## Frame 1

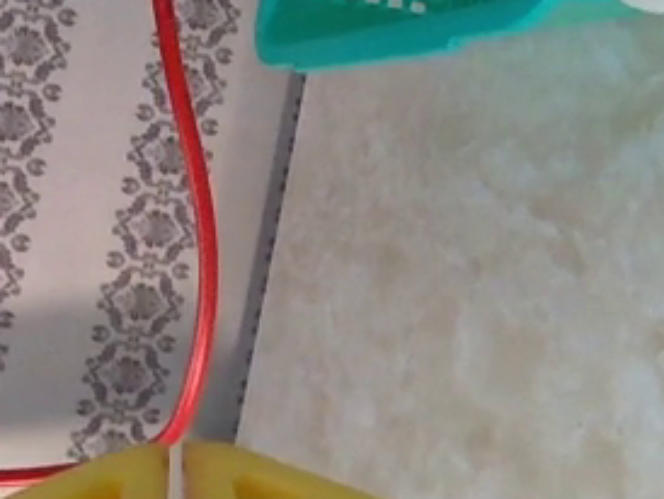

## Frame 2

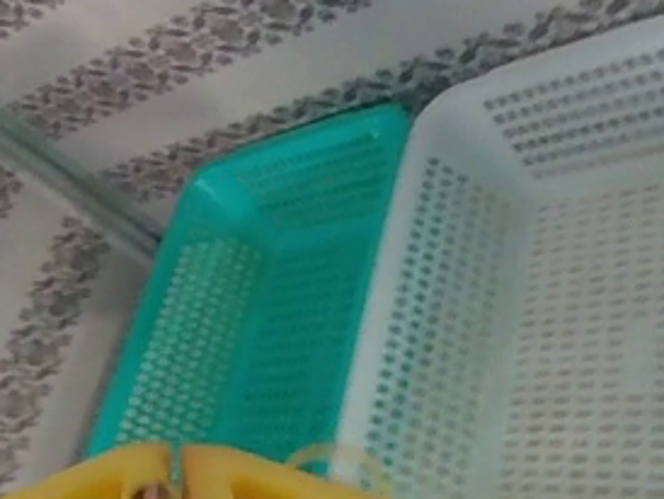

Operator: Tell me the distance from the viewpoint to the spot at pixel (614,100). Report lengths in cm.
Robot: 67.0 cm
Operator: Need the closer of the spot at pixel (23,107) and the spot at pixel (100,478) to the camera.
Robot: the spot at pixel (100,478)
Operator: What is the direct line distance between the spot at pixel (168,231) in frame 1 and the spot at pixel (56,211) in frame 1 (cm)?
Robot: 9.3 cm
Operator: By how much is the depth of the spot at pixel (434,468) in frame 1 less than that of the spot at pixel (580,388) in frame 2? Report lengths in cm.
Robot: 13.5 cm
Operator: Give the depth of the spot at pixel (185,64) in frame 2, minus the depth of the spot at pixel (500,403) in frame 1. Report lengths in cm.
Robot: 36.7 cm
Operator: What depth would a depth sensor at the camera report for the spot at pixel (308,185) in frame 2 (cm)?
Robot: 85.7 cm
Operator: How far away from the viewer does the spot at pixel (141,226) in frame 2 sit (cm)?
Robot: 110.9 cm
